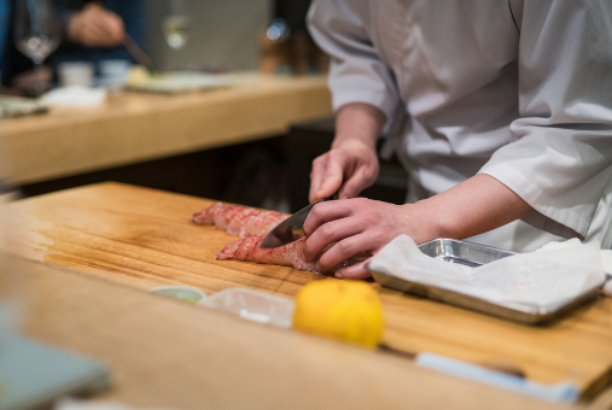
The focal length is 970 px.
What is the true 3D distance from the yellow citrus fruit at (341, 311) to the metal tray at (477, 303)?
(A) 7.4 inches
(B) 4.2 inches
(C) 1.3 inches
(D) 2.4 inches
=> (A) 7.4 inches
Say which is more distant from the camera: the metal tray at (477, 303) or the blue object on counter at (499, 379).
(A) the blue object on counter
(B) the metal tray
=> (B) the metal tray
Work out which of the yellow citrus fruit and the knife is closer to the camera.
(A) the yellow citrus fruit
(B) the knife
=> (A) the yellow citrus fruit
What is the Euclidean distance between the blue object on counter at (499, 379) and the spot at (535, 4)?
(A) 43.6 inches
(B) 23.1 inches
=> (B) 23.1 inches
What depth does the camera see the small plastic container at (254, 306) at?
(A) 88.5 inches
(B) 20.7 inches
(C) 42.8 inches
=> (C) 42.8 inches
